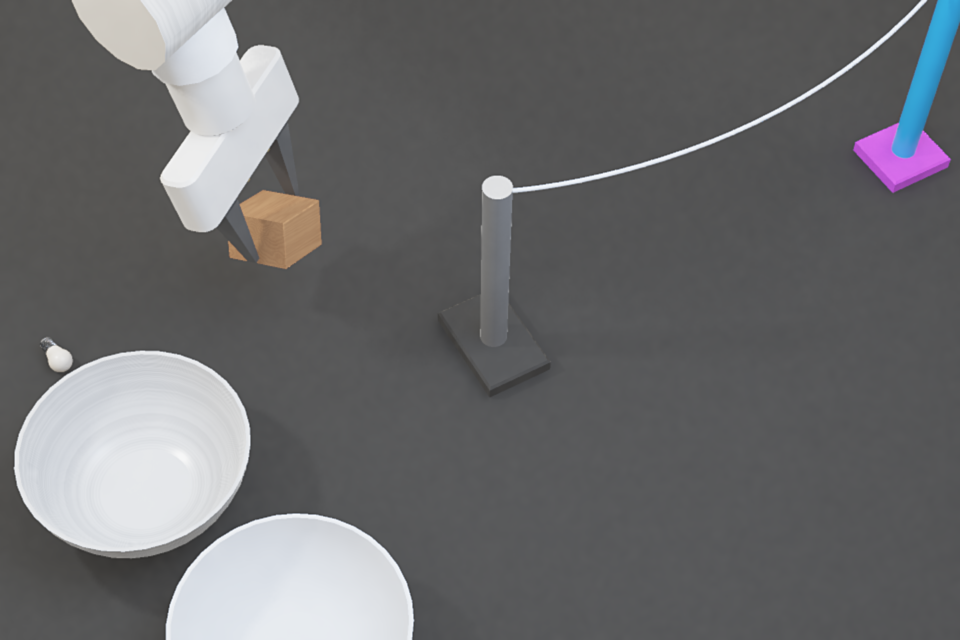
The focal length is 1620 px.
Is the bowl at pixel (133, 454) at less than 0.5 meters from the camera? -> no
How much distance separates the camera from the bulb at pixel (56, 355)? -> around 1.37 meters
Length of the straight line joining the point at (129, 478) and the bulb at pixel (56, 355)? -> around 0.13 meters
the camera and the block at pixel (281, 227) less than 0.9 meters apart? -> no
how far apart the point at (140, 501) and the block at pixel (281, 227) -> around 0.25 meters
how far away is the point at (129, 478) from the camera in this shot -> around 1.32 meters
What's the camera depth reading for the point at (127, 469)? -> around 1.33 meters
